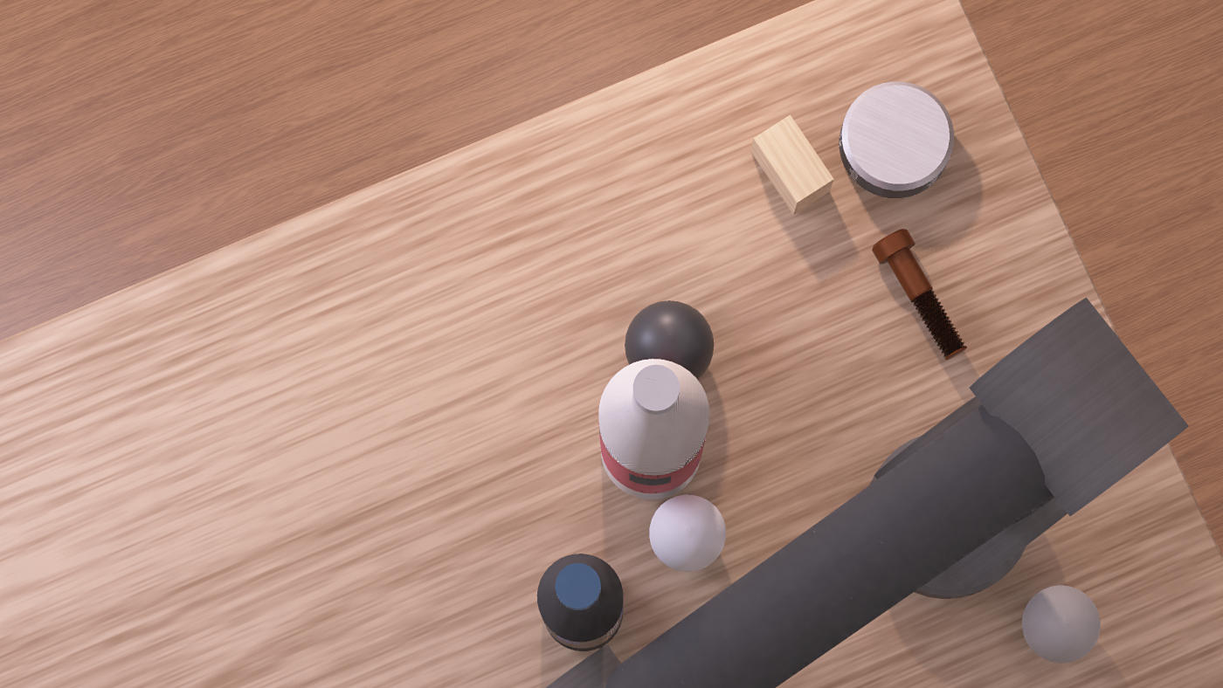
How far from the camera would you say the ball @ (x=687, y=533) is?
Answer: 1.93 m.
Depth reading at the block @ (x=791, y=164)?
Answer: 1.99 m.
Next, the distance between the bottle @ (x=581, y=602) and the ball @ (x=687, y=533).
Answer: 0.20 m.
